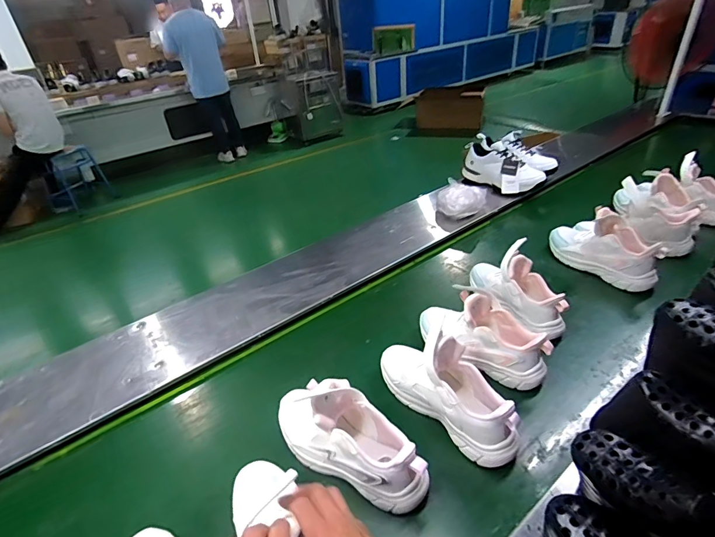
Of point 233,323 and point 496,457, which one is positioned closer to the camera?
point 496,457

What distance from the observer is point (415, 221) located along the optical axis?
132.6 centimetres

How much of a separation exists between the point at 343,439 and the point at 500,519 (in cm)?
25.6

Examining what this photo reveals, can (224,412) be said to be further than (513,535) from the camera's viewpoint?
Yes

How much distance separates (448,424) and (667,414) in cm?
29.8

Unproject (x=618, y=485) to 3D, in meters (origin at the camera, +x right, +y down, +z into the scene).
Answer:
(0.279, 0.231, 0.426)

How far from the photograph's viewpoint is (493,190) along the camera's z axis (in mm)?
1438

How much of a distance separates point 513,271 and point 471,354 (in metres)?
0.212

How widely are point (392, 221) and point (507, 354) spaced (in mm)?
678

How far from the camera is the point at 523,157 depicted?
144.0cm

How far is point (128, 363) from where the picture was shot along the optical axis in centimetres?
84.4

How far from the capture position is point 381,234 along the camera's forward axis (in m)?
1.223

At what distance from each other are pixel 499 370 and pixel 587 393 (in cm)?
15.8

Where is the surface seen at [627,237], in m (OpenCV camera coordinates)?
(0.661, -0.077, 0.980)

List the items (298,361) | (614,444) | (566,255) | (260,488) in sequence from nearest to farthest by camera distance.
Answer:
(614,444) → (260,488) → (298,361) → (566,255)

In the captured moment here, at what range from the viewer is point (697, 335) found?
47.3 cm

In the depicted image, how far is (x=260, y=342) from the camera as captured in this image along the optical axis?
0.883 meters

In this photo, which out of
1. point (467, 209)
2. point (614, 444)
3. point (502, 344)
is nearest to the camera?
point (614, 444)

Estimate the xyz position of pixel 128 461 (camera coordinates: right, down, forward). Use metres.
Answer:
(-0.387, 0.326, 0.674)

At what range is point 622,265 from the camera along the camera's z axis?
928 mm

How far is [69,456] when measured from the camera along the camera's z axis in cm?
68.3

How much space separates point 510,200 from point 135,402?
4.143ft

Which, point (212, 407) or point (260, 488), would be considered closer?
point (260, 488)
